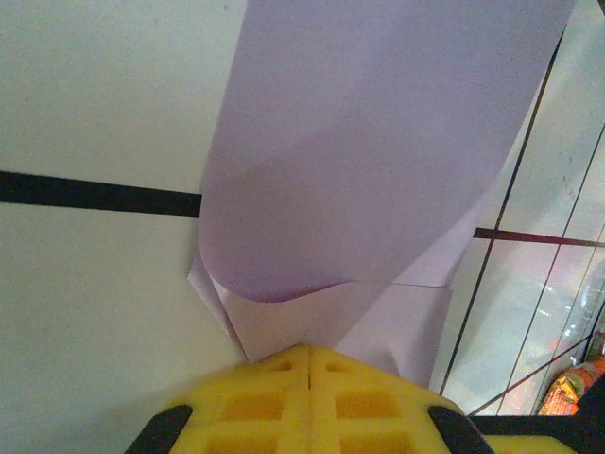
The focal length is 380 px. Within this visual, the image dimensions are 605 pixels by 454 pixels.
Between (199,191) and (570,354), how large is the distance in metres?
0.41

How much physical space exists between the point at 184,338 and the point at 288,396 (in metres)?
0.02

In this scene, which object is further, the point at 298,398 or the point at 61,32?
the point at 298,398

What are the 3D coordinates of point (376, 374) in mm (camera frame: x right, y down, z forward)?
(15, 29, 76)

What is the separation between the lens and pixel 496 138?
0.13 metres

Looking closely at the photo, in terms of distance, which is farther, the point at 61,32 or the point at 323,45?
the point at 323,45

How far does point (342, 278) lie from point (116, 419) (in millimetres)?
56

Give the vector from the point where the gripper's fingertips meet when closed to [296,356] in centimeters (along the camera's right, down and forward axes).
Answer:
(-0.2, -0.6, -1.0)

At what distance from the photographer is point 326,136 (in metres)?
0.08

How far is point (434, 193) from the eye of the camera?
0.364ft

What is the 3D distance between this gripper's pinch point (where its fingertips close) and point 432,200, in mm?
60

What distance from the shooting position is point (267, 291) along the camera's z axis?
80 mm

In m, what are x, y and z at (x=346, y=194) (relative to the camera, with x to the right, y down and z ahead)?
(0.011, -0.008, 0.086)

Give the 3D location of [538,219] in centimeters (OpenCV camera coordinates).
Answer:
(11.4, -0.5, 17.8)

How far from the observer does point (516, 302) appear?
7.64 inches

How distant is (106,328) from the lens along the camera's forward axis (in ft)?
0.20

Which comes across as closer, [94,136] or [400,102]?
[94,136]

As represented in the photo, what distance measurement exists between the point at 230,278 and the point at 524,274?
173mm

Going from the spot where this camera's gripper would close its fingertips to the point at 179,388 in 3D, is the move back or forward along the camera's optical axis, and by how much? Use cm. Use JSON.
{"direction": "back", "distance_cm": 2.2}

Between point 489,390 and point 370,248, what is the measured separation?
16.6 centimetres

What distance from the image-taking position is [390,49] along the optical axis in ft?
0.27

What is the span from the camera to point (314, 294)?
89 millimetres

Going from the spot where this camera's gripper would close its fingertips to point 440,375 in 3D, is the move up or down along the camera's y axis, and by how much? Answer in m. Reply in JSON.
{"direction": "down", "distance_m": 0.027}

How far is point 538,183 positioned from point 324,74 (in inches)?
5.35

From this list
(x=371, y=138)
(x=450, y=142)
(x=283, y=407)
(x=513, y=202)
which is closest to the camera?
(x=283, y=407)

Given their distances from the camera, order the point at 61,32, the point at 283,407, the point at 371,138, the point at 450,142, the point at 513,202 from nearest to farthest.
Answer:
the point at 61,32
the point at 283,407
the point at 371,138
the point at 450,142
the point at 513,202

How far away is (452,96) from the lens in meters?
0.10
